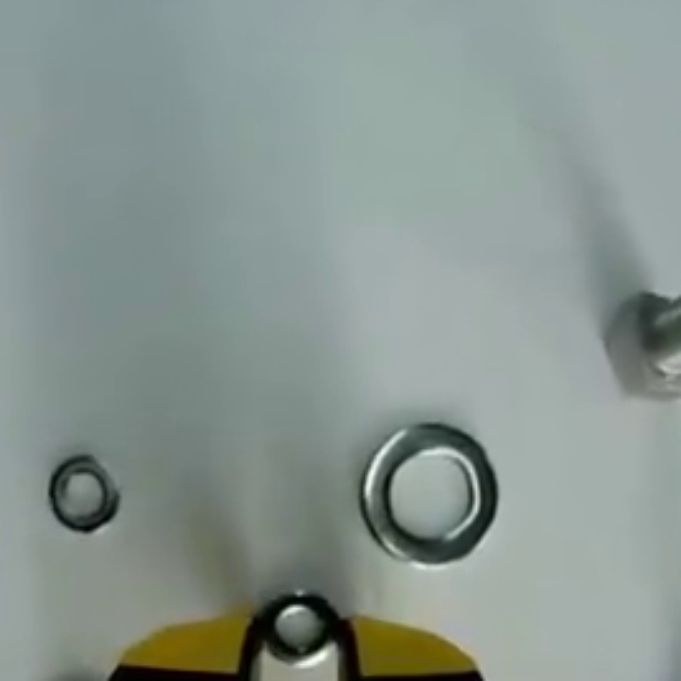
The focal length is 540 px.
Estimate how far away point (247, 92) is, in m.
0.154
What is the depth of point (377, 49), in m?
0.159
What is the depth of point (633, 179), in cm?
14.9
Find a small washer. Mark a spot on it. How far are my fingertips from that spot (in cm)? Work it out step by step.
Where the fingertips would meet: pixel (290, 633), depth ≈ 12.5 cm
Small washer: pixel (405, 445), depth ≈ 12.8 cm
Ahead = object depth − fingertip depth = 12.8 − 12.5 = 0.3 cm
Right of the fingertips ≈ 2.8 cm
Down from the fingertips ≈ -4.7 cm
Distance = √(ahead² + right² + down²) = √(0.3² + 2.8² + (-4.7)²) = 5.5 cm
